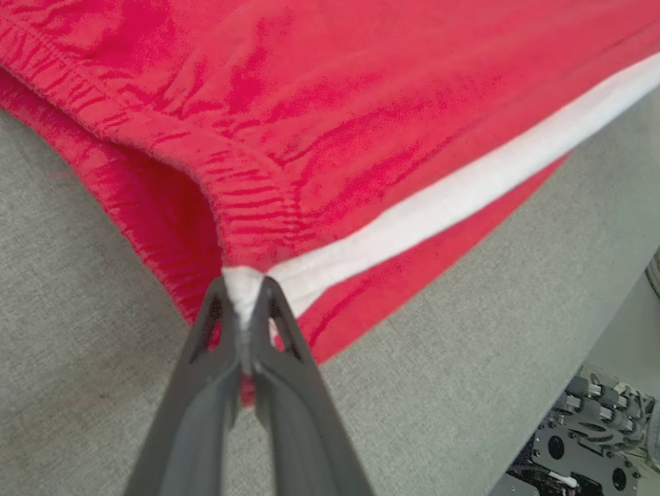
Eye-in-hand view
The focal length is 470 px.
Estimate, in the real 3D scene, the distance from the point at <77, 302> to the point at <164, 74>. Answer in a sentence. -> It comes to 9.8 cm.
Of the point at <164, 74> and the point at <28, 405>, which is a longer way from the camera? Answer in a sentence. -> I think the point at <164, 74>.
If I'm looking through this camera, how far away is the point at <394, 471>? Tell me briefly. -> Close to 22.6 cm.
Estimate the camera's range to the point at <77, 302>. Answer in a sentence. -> The depth is 16.5 cm.
